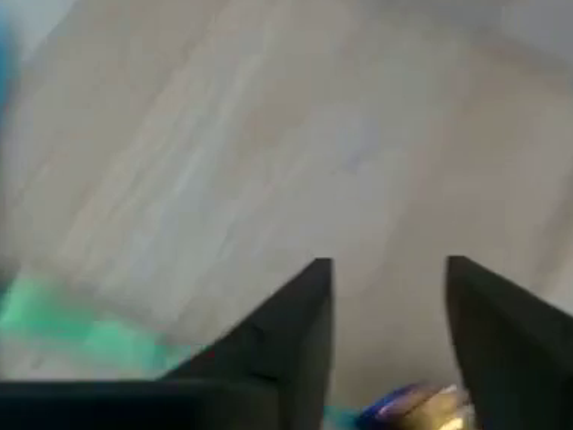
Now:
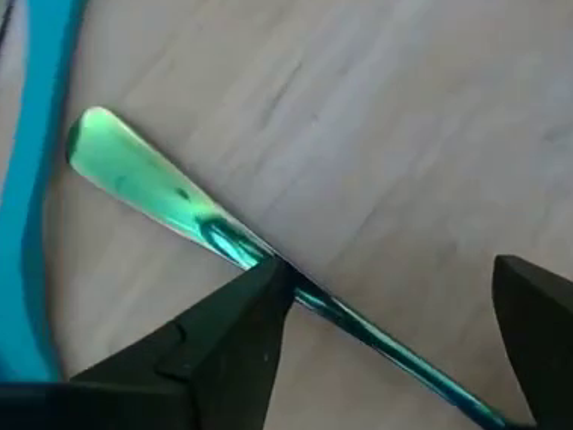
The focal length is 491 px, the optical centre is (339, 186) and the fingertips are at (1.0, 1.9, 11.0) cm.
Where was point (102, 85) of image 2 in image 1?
[8, 201]
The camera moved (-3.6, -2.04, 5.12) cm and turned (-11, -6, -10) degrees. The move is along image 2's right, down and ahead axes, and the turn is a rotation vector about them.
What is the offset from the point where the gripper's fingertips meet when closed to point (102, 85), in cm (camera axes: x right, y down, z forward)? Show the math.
Same point in image 1: (8, 201)
Lens distortion: too large to triangulate
Estimated depth: about 10.8 cm
Right of the camera = (x - centre x) * depth / focal length = (102 - 339) * 10.8 / 491 = -5.2 cm
Down from the camera = (y - centre y) * depth / focal length = (85 - 186) * 10.8 / 491 = -2.2 cm
Offset = (right, down, depth) - fingertips = (-5.2, -2.2, 10.8) - (1.0, 1.9, 11.0) = (-6.2, -4.1, -0.2) cm
Between the fingers? no
